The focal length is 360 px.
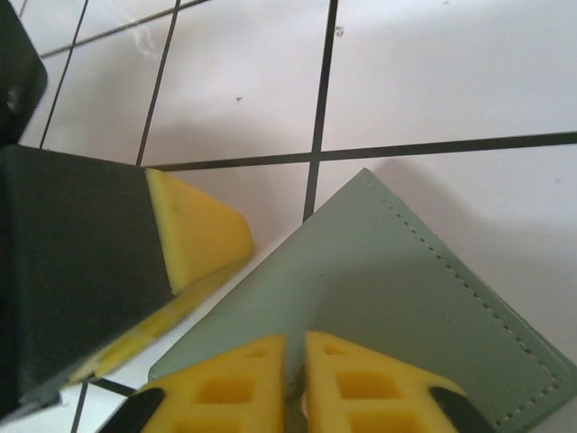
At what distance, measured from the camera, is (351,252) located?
0.10 m

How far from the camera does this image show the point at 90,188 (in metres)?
0.09

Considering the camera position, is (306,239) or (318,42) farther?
(318,42)

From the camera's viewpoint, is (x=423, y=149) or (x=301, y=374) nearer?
(x=301, y=374)

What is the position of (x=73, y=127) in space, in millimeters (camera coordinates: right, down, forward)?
(-135, -58, 222)

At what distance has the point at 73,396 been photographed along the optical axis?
0.528 ft

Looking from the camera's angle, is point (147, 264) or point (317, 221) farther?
point (317, 221)

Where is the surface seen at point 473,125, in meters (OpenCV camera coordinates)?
(0.059, -0.030, 0.113)

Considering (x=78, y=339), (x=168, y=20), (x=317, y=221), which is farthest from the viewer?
(x=168, y=20)

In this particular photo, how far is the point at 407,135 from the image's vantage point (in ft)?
0.40

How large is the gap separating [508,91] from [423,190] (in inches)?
1.59

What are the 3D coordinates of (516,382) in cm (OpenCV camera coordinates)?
(4.9, 3.5, 7.6)

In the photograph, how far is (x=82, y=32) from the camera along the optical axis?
0.820 feet

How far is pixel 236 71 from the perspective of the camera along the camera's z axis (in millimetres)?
168

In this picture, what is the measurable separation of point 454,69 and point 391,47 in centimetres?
2.6

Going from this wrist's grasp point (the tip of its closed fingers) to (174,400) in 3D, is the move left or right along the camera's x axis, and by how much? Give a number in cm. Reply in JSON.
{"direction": "left", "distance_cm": 2.2}

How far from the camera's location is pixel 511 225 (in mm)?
101

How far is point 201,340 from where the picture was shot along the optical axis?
11.7 cm

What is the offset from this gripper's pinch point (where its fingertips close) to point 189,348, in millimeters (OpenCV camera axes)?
(-35, 8, 25)

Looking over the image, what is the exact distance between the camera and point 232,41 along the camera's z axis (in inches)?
6.92

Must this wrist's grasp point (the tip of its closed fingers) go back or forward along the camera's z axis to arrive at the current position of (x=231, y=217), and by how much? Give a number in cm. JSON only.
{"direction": "forward", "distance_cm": 2.4}

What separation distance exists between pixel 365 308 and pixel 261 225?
6.0cm

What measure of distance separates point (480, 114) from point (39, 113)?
10.81 inches

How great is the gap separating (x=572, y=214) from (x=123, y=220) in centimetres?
11.9

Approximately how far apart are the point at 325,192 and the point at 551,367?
3.21 inches

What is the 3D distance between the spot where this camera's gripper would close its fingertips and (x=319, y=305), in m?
0.01

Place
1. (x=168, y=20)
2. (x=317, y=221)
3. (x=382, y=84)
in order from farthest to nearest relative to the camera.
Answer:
(x=168, y=20) → (x=382, y=84) → (x=317, y=221)
